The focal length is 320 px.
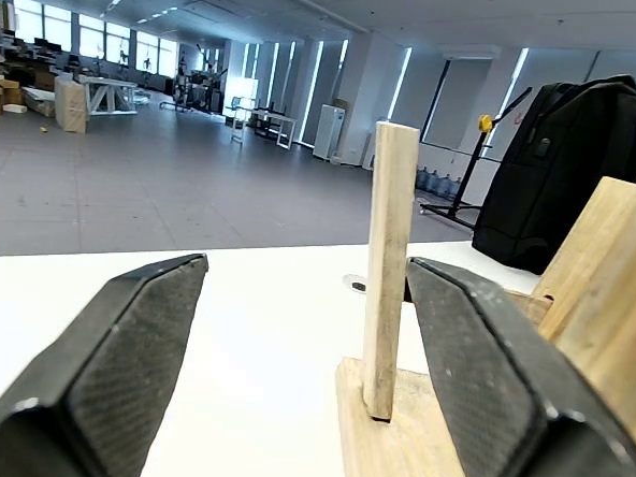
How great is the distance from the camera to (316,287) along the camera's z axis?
0.468m

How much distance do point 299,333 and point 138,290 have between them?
308 millimetres

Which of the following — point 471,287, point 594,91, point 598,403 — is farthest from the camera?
point 594,91

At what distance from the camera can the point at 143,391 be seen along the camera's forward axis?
66 mm

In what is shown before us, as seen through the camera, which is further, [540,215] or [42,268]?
[540,215]

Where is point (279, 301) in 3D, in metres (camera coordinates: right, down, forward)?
(-0.049, 0.080, 0.411)

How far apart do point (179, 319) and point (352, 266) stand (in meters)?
0.489

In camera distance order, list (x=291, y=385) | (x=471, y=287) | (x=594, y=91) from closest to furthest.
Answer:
(x=471, y=287)
(x=291, y=385)
(x=594, y=91)

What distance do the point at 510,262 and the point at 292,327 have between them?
2.139ft

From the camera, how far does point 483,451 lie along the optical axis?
0.059m

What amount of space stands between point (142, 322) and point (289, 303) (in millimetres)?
352

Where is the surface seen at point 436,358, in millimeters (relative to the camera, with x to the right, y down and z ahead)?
(30, 30, 80)

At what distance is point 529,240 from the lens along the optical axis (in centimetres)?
75.0

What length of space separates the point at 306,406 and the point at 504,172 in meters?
0.763

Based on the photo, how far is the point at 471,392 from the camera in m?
0.064

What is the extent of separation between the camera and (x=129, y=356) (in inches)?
2.42

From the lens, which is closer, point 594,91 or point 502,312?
point 502,312

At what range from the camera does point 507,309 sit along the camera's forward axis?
0.064m

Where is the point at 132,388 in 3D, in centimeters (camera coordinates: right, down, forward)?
(-3.6, 2.9, 6.2)

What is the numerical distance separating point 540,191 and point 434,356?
0.790 m

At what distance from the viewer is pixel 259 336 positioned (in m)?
0.338

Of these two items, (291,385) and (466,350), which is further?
(291,385)

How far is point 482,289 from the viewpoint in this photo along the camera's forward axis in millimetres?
69
